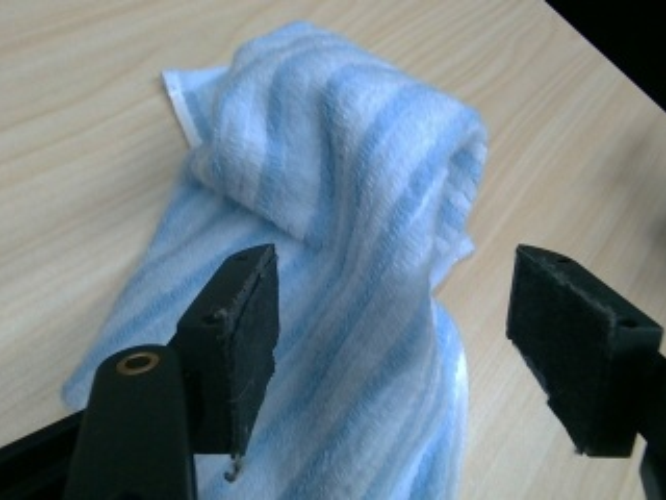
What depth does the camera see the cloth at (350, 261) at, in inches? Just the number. 5.2
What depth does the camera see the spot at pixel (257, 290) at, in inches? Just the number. 3.4
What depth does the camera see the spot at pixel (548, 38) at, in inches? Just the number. 13.9
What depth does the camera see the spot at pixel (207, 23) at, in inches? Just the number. 9.8
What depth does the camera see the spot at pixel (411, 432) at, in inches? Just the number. 5.3
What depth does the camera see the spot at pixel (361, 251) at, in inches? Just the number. 5.0
